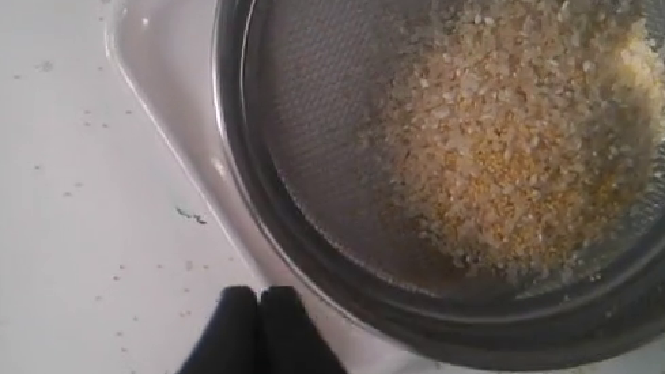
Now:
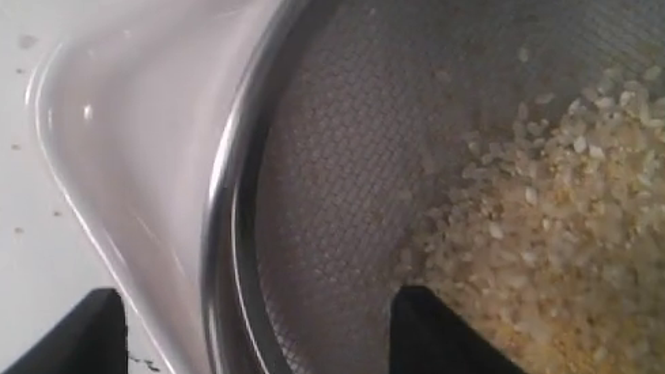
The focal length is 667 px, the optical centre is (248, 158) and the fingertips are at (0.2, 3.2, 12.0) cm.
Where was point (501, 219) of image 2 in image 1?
[428, 76]
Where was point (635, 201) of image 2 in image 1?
[520, 48]
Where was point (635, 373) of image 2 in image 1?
[536, 165]
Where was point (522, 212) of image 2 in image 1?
[442, 69]
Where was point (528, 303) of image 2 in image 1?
[453, 129]
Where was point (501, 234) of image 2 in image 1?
[428, 84]
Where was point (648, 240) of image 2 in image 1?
[529, 69]
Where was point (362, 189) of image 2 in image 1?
[332, 72]
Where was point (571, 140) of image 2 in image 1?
[472, 18]
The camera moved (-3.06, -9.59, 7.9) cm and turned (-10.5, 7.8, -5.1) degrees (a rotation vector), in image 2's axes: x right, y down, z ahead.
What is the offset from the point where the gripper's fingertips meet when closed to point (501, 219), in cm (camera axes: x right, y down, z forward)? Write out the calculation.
Match in image 1: (428, 76)
Lens distortion: small
Without the rotation = (428, 76) rotated by (10.5, -7.8, 5.1) degrees = (350, -35)
Disparity in y = -35 - 219 = -254 px
Pixels from centre = -35 - 158 = -193 px
Depth = (focal length * move down - pixels from centre * move ahead) / disparity = (667 * (-9.59) - (-193) * 7.9) / (-254) = (-6396.53 - (-1524.7)) / (-254) = -4871.83 / (-254) = 19.2 cm
Right of the camera = (x - centre x) * depth / focal length = (501 - 248) * 19.2 / 667 = 7.3 cm
Down from the camera = (y - centre y) * depth / focal length = (219 - 158) * 19.2 / 667 = 1.8 cm
Offset = (right, down, depth) - fingertips = (7.3, 1.8, 19.2) - (0.2, 3.2, 12.0) = (7.1, -1.4, 7.2) cm
Would the fingertips close on that exact spot? no
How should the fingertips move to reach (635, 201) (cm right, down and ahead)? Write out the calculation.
Match in image 1: (520, 48)
Lens distortion: small
Without the rotation = (520, 48) rotated by (10.5, -7.8, 5.1) degrees = (442, -53)
Disparity in y = -53 - 201 = -254 px
Pixels from centre = -53 - 158 = -211 px
Depth = (focal length * move down - pixels from centre * move ahead) / disparity = (667 * (-9.59) - (-211) * 7.9) / (-254) = (-6396.53 - (-1666.9)) / (-254) = -4729.63 / (-254) = 18.6 cm
Right of the camera ~ 10.6 cm
Down from the camera ~ 1.2 cm
Offset = (right, down, depth) - fingertips = (10.6, 1.2, 18.6) - (0.2, 3.2, 12.0) = (10.4, -2.0, 6.6) cm
Would the fingertips close on that exact spot? no
